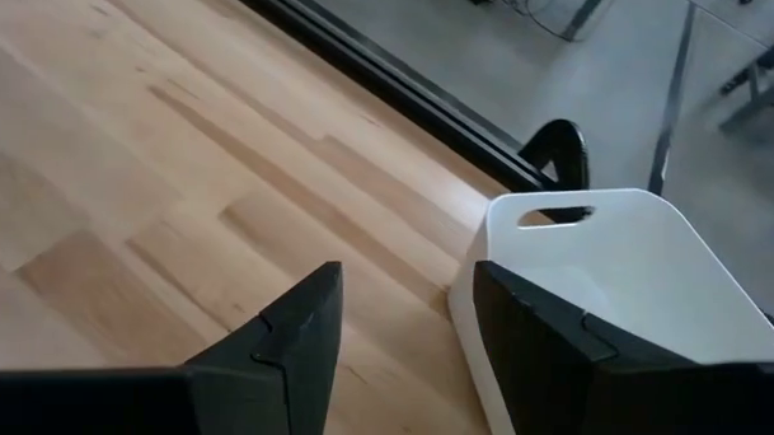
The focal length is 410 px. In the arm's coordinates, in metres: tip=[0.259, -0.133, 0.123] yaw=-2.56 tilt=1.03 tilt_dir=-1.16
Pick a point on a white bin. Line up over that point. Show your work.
White bin: at (596, 295)
Going straight down, the gripper lands at: (327, 394)
Gap right in the picture ≈ 0.193 m
Gap up in the picture ≈ 0.077 m
Picture right, in the arm's axes = (cos(yaw), sin(yaw)) = (cos(-2.56), sin(-2.56)) = (-0.836, -0.549)
Picture up, in the arm's axes = (-sin(yaw), cos(yaw)) = (0.549, -0.836)
Move = gap right × picture right + gap up × picture up = 0.193 × (-0.836, -0.549) + 0.077 × (0.549, -0.836) = (-0.119, -0.170) m
Goal = tip + move = (0.259, -0.133) + (-0.119, -0.170) = (0.140, -0.303) m
Length of the move = √((-0.119)² + (-0.170)²) = 0.208 m
Lined up already (within 0.02 m)? 0.208 ≥ 0.02, so no
